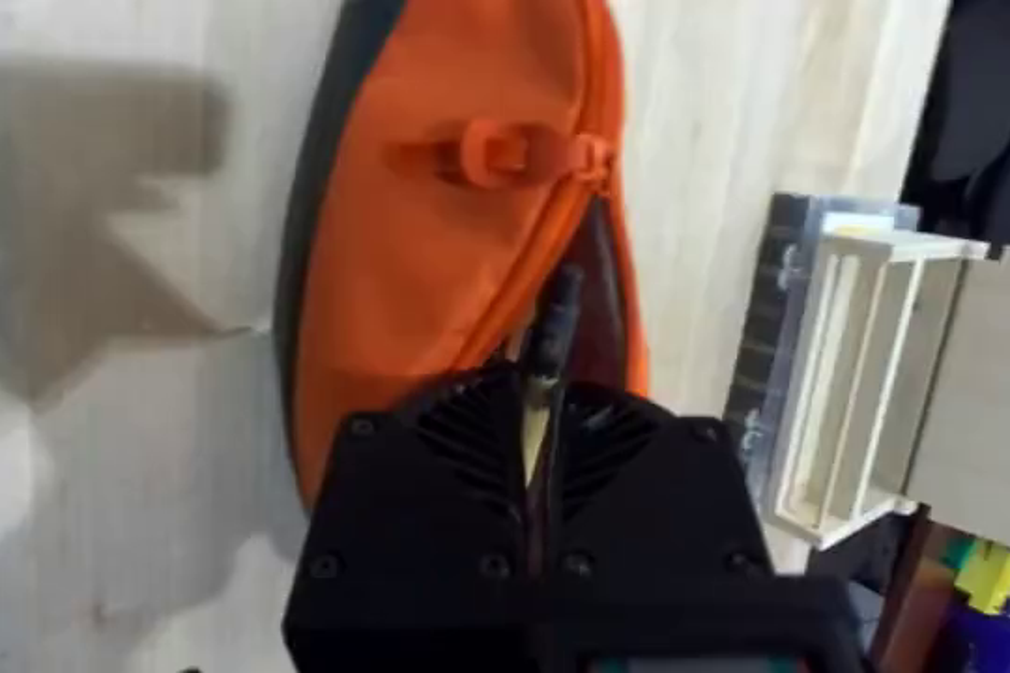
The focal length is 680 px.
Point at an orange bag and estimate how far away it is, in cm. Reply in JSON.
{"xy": [476, 174], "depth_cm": 18.0}
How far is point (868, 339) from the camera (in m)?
0.406
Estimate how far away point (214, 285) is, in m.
0.224
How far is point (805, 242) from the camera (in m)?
0.400
